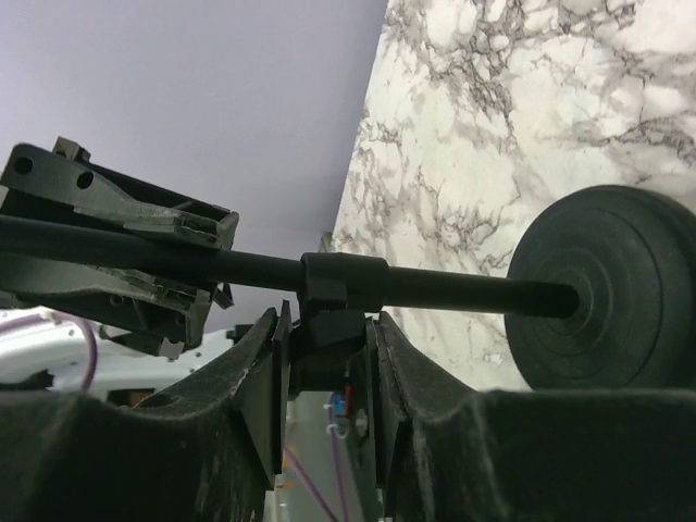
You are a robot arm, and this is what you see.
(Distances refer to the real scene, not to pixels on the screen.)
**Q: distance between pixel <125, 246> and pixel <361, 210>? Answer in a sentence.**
The actual distance between pixel <125, 246> and pixel <361, 210> is close to 0.456 m.

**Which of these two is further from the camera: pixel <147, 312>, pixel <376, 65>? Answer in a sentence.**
Comparing how far pixel <147, 312> and pixel <376, 65> are from the camera, the farther is pixel <376, 65>.

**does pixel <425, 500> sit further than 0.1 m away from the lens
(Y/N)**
N

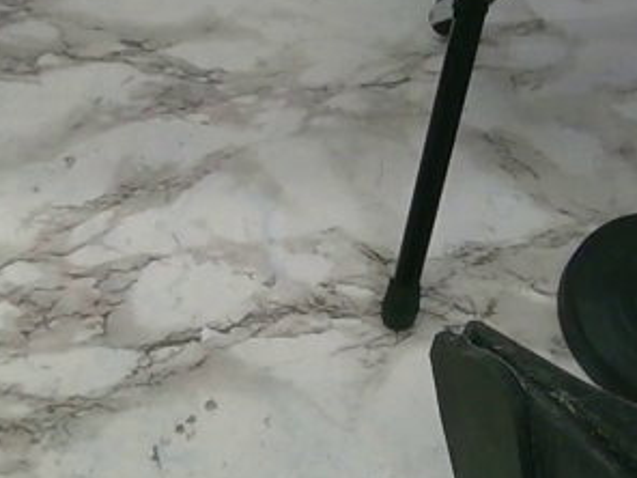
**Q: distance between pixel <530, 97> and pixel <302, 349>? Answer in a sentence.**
The actual distance between pixel <530, 97> and pixel <302, 349> is close to 0.210 m.

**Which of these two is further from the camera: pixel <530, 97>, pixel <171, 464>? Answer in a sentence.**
Comparing how far pixel <530, 97> and pixel <171, 464> are from the camera, the farther is pixel <530, 97>.

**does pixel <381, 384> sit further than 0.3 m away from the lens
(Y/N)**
Y

